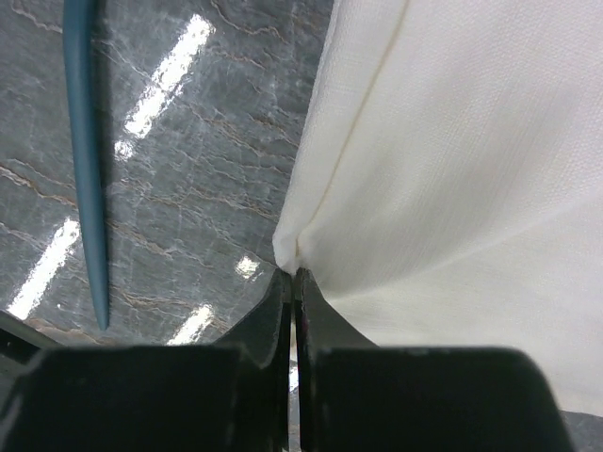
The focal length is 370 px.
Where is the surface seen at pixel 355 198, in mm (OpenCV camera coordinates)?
(21, -11, 138)

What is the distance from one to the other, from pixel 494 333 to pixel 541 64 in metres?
0.11

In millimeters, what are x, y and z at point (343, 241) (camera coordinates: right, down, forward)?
(17, 6, 145)

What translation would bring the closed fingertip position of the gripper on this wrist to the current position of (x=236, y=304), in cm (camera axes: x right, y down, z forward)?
(-2.6, 1.3, 1.2)

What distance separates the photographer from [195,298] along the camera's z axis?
160 millimetres

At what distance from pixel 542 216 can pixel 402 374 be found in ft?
0.44

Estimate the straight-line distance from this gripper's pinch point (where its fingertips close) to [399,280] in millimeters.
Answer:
42

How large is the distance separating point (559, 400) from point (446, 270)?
3.94 inches

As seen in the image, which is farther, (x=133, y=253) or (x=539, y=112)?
(x=133, y=253)

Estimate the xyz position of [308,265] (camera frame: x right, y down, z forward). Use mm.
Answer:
(4, 15, 150)

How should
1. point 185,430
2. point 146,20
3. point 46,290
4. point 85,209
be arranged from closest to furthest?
point 185,430
point 146,20
point 85,209
point 46,290

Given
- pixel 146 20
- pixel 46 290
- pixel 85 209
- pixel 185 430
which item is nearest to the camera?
pixel 185 430

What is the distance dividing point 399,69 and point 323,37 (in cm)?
2.7

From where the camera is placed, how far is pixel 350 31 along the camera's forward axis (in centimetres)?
11.4

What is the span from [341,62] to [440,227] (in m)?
0.07

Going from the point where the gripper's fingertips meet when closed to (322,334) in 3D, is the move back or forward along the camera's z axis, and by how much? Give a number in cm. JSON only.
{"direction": "back", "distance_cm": 6.5}

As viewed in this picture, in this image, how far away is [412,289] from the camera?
0.498 feet

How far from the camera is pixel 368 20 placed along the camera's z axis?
0.11m

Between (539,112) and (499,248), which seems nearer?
(539,112)

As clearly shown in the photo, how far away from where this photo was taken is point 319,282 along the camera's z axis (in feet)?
0.50

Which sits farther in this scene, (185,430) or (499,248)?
(499,248)

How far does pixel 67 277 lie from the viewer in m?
0.16

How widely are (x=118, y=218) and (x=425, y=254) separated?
0.12m

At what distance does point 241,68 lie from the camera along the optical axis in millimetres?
121

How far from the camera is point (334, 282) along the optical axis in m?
0.15

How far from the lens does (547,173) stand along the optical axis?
0.13 meters

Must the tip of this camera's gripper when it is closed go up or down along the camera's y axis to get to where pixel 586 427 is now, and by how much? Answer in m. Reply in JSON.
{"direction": "down", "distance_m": 0.084}
